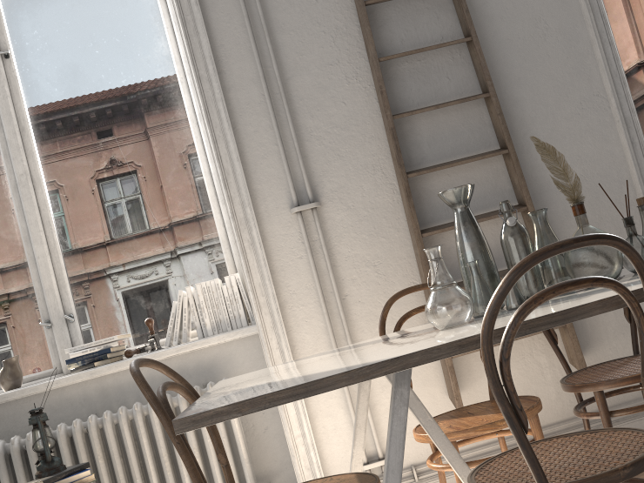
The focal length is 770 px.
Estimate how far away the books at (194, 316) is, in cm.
355.0
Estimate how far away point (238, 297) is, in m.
3.54
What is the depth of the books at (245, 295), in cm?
355.6
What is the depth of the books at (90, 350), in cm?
344.3
